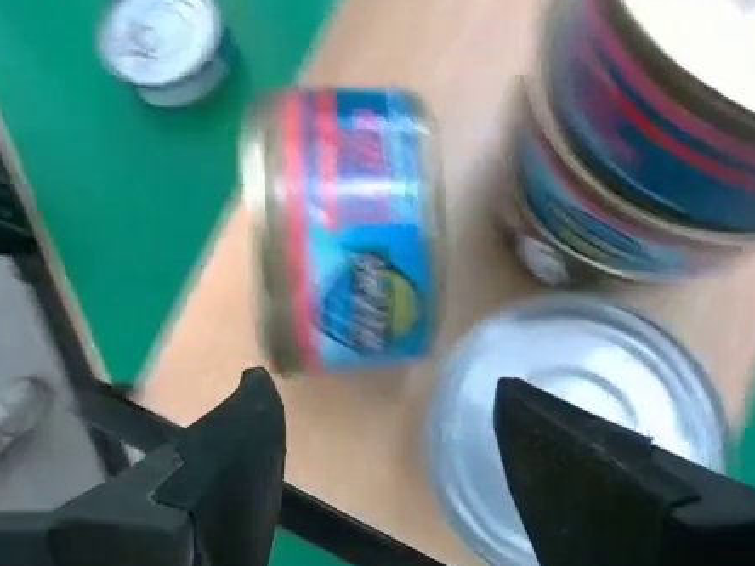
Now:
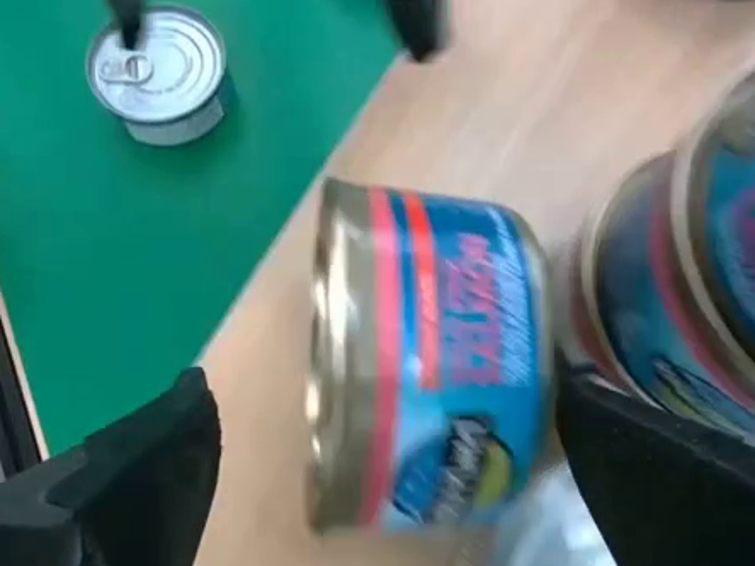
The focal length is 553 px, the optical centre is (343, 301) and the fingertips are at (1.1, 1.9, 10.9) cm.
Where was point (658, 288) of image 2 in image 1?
[534, 144]
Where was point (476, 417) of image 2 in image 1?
[373, 251]
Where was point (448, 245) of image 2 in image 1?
[345, 120]
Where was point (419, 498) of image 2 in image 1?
[342, 325]
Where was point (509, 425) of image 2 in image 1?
[403, 255]
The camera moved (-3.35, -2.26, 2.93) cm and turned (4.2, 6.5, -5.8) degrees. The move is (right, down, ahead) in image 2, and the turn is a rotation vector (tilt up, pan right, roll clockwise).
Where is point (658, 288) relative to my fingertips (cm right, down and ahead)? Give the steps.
Match in image 1: (534, 144)
Lens distortion: small
Without the rotation = (534, 144) rotated by (-4.2, -6.5, 5.8) degrees = (476, 207)
Shift in x = 476 - 658 = -182 px
Pixels from centre = 476 - 343 = 133 px
Depth = (focal length * move right - pixels from centre * move ahead) / shift = (553 * (-3.35) - 133 * 2.93) / (-182) = (-1852.55 - 389.69) / (-182) = -2242.24 / (-182) = 12.3 cm
Right of the camera = (x - centre x) * depth / focal length = (658 - 343) * 12.3 / 553 = 7.0 cm
Down from the camera = (y - centre y) * depth / focal length = (288 - 301) * 12.3 / 553 = -0.3 cm
Offset = (right, down, depth) - fingertips = (7.0, -0.3, 12.3) - (1.1, 1.9, 10.9) = (5.9, -2.2, 1.4) cm
If I closed now, would that point be between the fingertips? no
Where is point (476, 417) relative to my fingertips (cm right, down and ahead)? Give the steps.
Match in image 1: (373, 251)
Lens distortion: small
Without the rotation = (373, 251) rotated by (-4.2, -6.5, 5.8) degrees = (313, 292)
Shift in x = 313 - 476 = -163 px
Pixels from centre = 313 - 343 = -30 px
Depth = (focal length * move right - pixels from centre * move ahead) / shift = (553 * (-3.35) - (-30) * 2.93) / (-163) = (-1852.55 - (-87.9)) / (-163) = -1764.65 / (-163) = 10.8 cm
Right of the camera = (x - centre x) * depth / focal length = (476 - 343) * 10.8 / 553 = 2.6 cm
Down from the camera = (y - centre y) * depth / focal length = (417 - 301) * 10.8 / 553 = 2.3 cm
Offset = (right, down, depth) - fingertips = (2.6, 2.3, 10.8) - (1.1, 1.9, 10.9) = (1.5, 0.4, -0.1) cm
If I closed now, would that point be between the fingertips? yes
